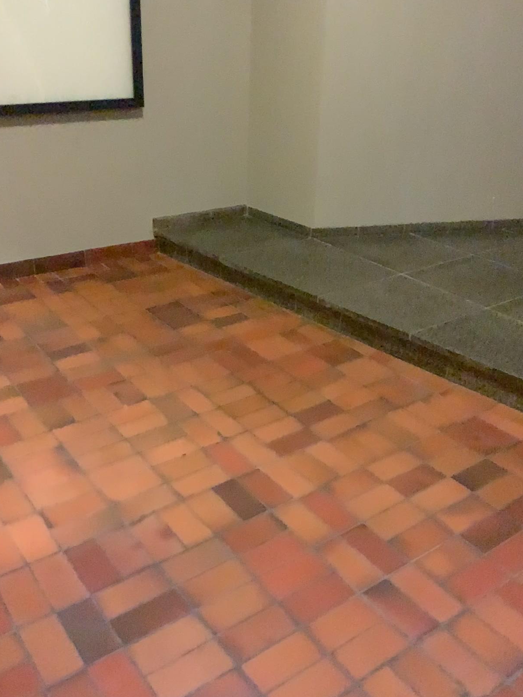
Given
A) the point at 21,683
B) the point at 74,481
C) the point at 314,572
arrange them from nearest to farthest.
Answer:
the point at 21,683, the point at 314,572, the point at 74,481

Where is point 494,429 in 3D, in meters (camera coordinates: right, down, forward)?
(0.89, 0.31, 2.65)

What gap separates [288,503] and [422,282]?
69.7 inches

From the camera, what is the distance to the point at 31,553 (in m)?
1.98

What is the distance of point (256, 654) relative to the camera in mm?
1708

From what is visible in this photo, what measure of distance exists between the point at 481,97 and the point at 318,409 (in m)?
2.43

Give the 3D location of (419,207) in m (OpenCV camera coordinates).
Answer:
(0.99, -0.88, 4.33)

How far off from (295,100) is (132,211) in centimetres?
117

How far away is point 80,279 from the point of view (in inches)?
151

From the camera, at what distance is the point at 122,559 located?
6.49 ft

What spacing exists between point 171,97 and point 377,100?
3.91 ft

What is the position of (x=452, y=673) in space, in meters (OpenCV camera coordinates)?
(0.46, 0.78, 1.68)

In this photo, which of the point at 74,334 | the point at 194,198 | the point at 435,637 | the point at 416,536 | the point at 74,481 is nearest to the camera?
the point at 435,637

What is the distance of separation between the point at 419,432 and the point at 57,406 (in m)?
1.40

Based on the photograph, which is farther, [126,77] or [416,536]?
[126,77]

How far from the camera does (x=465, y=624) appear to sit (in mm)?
1813

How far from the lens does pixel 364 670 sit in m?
1.68

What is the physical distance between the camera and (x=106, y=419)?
2636 millimetres

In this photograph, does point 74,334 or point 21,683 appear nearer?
point 21,683

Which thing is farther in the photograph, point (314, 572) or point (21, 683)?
point (314, 572)

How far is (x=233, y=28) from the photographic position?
13.4 ft

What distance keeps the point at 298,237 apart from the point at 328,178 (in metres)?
0.38

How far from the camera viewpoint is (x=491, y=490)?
231 cm
